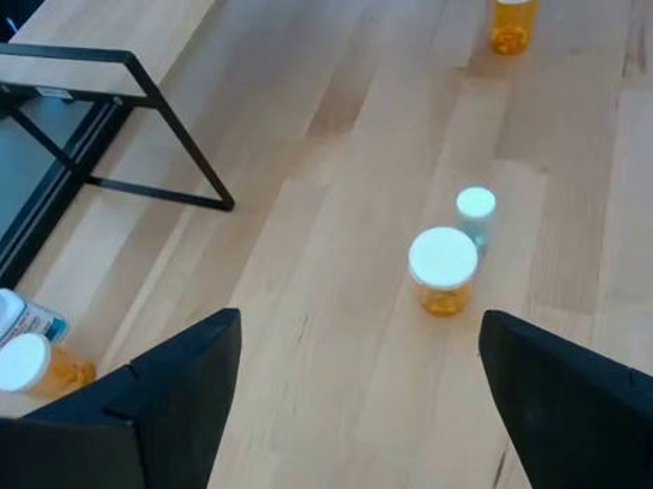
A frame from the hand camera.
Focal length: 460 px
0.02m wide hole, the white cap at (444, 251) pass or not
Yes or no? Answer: no
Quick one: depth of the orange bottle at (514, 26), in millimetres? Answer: about 442mm
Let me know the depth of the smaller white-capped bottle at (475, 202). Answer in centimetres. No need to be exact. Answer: about 33cm
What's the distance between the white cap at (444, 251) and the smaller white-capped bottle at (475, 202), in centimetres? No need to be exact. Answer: about 5cm
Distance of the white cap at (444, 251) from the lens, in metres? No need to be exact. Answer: about 0.31m
